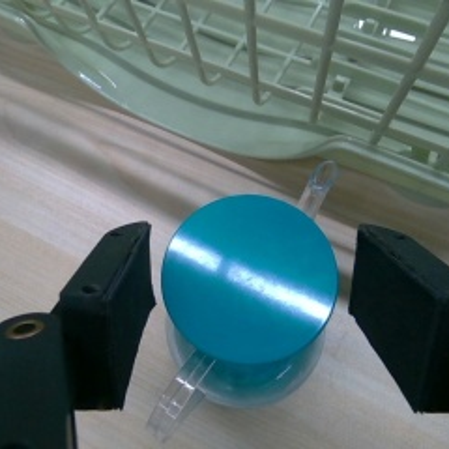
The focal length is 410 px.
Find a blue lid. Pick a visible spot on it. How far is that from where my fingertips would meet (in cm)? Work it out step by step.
Where the fingertips would meet: pixel (246, 248), depth ≈ 11.2 cm
Blue lid: pixel (249, 275), depth ≈ 8.7 cm
Forward = object depth - fingertip depth = 8.7 - 11.2 = -2.5 cm
Right of the fingertips ≈ -0.1 cm
Down from the fingertips ≈ 0.4 cm
Distance = sqrt(forward^2 + right^2 + down^2) = sqrt((-2.5)^2 + (-0.1)^2 + 0.4^2) = 2.5 cm
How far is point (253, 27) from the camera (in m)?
0.150
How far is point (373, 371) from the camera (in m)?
0.197
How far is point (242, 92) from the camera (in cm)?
25.1
